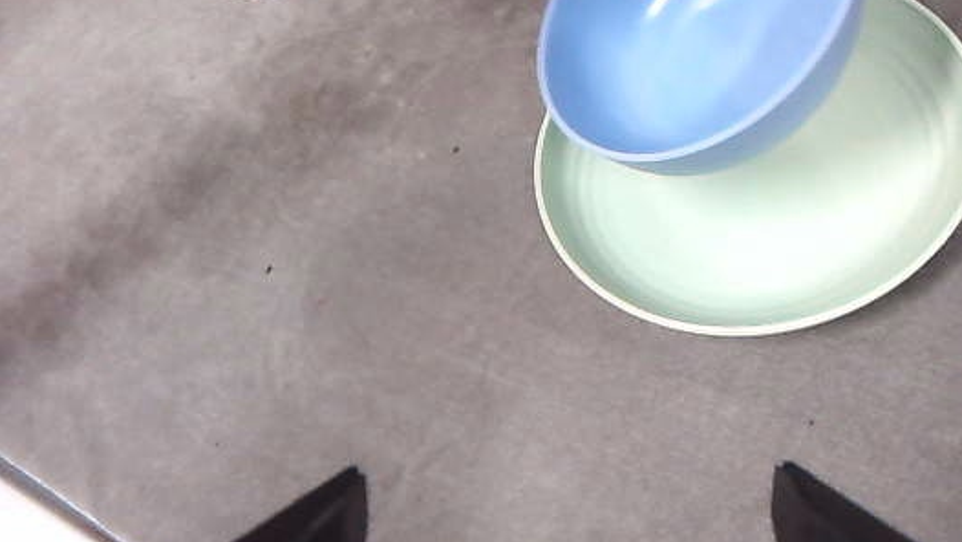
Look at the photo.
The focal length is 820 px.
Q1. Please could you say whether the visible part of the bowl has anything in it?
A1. The visible part of the bowl looks empty.

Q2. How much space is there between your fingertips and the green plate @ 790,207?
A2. 28.4cm

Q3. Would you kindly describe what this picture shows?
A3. A blue bowl sits tilted over a pale green plate on a grey surface, with two dark gripper tips visible at the bottom edge.

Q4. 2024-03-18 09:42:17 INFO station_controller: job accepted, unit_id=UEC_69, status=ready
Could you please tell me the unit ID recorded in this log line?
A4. UEC_69

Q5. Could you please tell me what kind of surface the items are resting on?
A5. They are on a flat, mottled grey surface.

